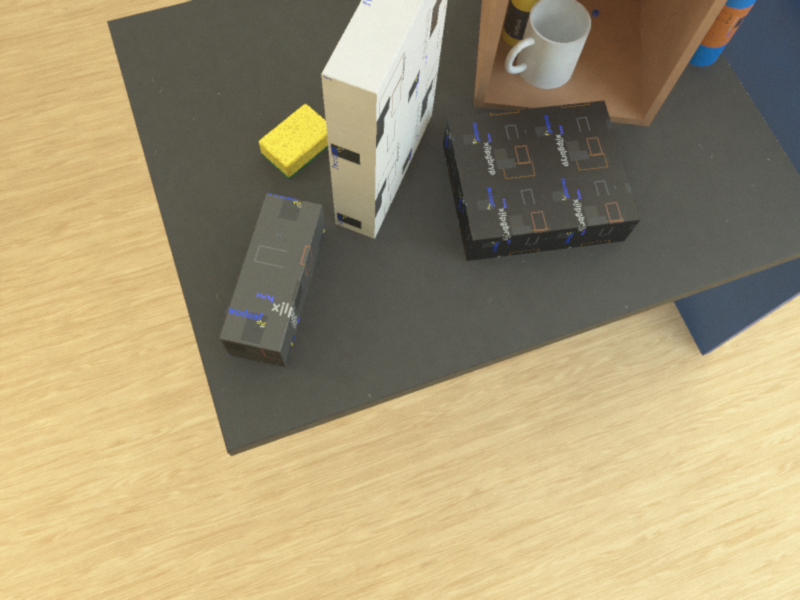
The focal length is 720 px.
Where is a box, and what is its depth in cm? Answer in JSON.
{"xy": [538, 180], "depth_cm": 90.2}
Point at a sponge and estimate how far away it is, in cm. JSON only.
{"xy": [295, 141], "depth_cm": 94.3}
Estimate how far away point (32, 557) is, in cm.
136.5
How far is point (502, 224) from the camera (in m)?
0.878
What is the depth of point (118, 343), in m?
1.522
